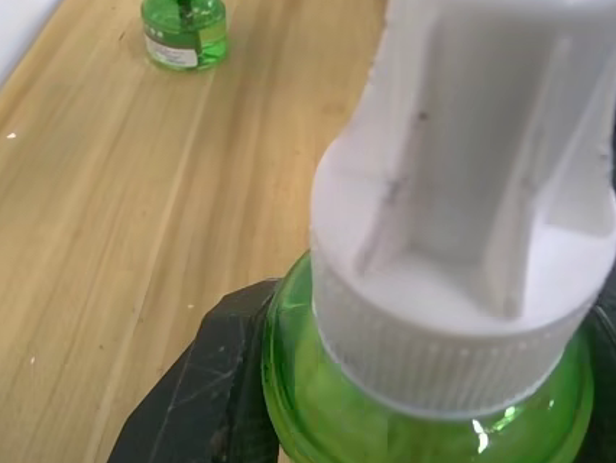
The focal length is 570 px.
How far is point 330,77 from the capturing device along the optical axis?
0.32 meters

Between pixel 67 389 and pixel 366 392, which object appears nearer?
pixel 366 392

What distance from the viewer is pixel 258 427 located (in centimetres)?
6.8

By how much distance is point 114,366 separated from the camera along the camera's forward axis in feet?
0.65

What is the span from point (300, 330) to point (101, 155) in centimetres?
22.3

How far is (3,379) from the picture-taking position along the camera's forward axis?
19.5 cm

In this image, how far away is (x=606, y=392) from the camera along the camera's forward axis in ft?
0.21

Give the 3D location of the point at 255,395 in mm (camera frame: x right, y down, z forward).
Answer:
(-6, 19, 68)

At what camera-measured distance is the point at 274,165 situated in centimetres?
27.2

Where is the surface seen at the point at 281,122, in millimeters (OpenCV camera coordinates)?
(-13, -55, 294)

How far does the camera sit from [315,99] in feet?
1.01

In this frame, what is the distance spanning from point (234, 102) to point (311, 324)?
25.1 centimetres

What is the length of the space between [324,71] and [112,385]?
0.21 metres

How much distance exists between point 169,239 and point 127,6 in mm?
181

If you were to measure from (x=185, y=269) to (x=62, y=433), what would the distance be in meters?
0.07

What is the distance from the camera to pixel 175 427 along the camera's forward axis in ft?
0.20

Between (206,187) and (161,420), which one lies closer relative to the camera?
(161,420)

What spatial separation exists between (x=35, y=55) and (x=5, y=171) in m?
0.08

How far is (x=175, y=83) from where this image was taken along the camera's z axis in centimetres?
30.7

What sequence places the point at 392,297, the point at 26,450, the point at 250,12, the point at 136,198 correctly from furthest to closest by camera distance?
the point at 250,12 → the point at 136,198 → the point at 26,450 → the point at 392,297

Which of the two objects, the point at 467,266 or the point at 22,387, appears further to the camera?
the point at 22,387

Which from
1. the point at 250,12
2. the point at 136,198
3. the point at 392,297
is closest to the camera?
the point at 392,297

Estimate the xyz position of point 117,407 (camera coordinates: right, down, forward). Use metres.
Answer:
(-0.061, 0.056, 0.188)
